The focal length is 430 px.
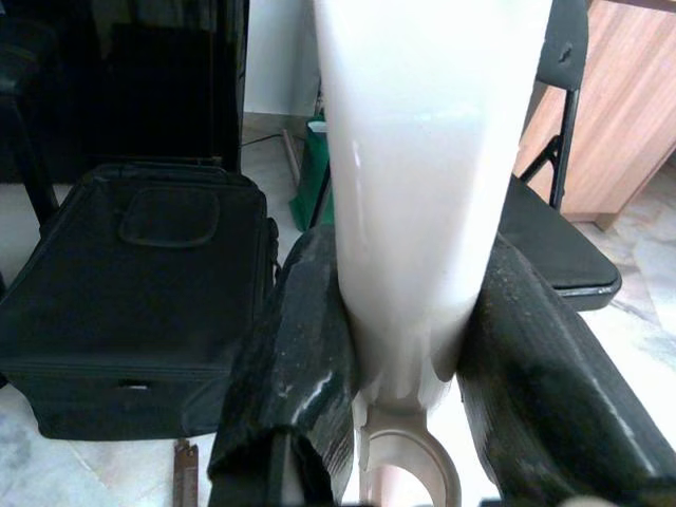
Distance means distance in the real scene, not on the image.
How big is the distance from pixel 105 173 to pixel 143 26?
1.015ft

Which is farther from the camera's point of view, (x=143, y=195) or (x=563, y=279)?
(x=143, y=195)

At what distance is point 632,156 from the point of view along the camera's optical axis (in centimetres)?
135.1

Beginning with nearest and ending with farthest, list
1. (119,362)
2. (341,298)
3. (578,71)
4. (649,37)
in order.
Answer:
1. (341,298)
2. (119,362)
3. (578,71)
4. (649,37)

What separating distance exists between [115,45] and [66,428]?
735mm

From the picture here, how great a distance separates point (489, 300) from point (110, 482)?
2.739 ft

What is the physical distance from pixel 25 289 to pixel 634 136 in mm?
1575

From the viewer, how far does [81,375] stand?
57.5 cm

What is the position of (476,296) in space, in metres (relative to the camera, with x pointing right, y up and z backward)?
(0.021, -0.008, -0.065)

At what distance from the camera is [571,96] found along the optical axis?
2.661ft

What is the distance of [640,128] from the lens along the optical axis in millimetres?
1272

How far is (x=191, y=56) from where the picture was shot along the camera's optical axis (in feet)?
2.992

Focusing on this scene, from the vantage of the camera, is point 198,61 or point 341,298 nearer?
point 341,298

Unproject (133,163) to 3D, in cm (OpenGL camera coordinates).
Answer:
(-44.6, 18.0, -91.7)

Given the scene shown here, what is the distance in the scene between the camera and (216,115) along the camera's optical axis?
98.7cm

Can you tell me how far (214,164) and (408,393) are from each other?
1.044 meters

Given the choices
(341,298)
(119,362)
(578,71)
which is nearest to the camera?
(341,298)

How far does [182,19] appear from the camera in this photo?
86.0 centimetres

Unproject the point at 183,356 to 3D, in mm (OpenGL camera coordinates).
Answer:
(-222, -158, -603)

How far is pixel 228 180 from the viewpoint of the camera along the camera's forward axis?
0.922 m

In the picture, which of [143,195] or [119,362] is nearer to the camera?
[119,362]

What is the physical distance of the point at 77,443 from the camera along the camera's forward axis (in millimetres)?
720
